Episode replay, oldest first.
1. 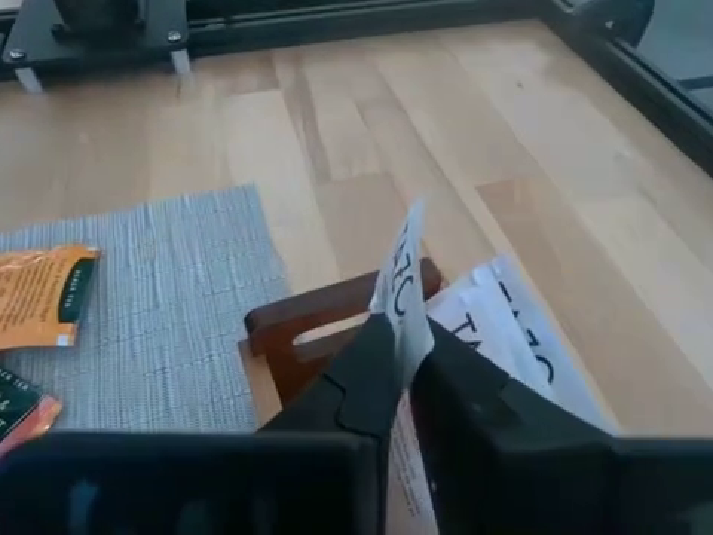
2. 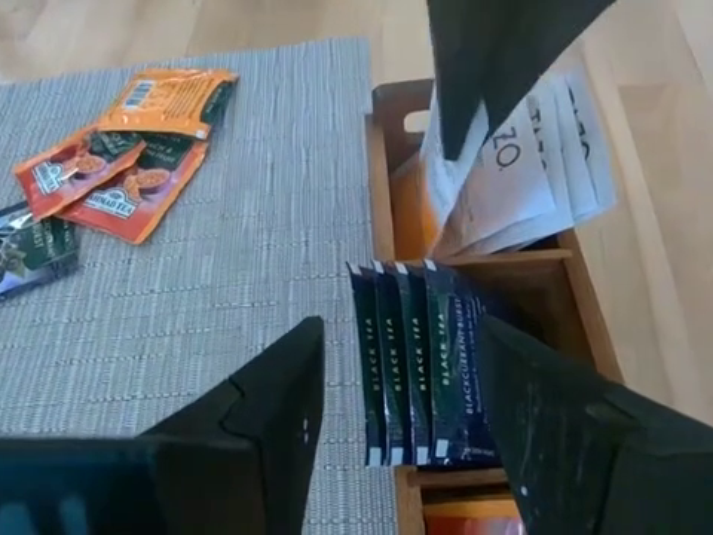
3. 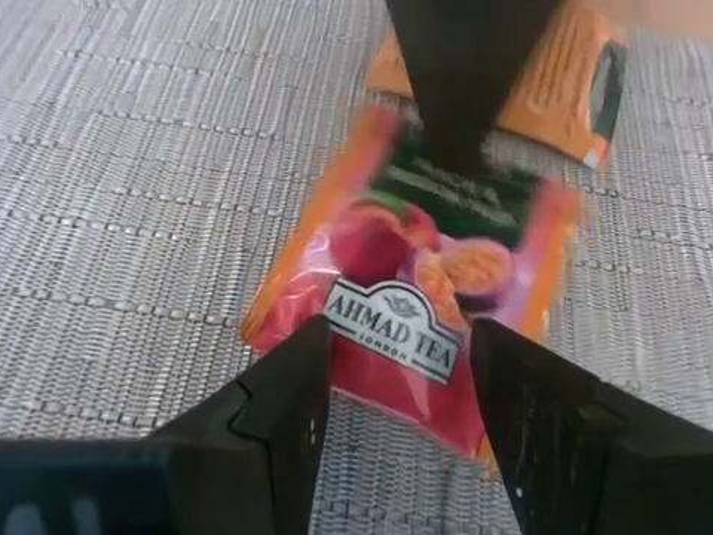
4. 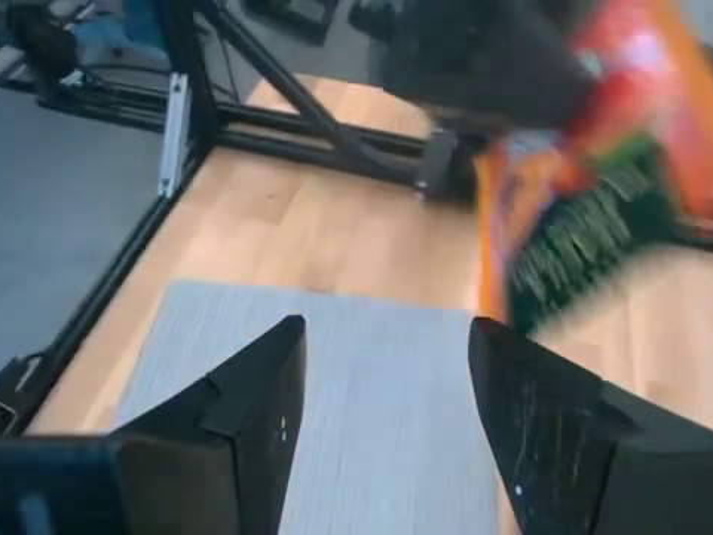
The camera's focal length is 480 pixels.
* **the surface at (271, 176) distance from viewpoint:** 0.650 metres
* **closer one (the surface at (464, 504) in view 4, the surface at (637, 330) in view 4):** the surface at (464, 504) in view 4
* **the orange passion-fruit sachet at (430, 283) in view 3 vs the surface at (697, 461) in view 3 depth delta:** 0.062 metres
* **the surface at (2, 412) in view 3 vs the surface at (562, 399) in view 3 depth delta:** 0.023 metres
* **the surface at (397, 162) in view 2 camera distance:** 0.219 metres
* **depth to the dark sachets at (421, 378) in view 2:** 0.153 metres
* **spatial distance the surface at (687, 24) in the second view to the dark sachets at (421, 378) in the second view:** 0.309 metres
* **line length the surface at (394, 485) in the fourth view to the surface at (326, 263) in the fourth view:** 0.252 metres
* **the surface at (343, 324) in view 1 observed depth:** 0.173 metres
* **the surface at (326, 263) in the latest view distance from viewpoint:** 0.567 metres
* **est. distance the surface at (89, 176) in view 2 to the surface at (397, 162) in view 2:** 0.190 metres
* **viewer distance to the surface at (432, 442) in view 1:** 0.087 metres
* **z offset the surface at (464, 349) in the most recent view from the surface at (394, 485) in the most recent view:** 0.077 metres
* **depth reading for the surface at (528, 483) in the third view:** 0.078 metres
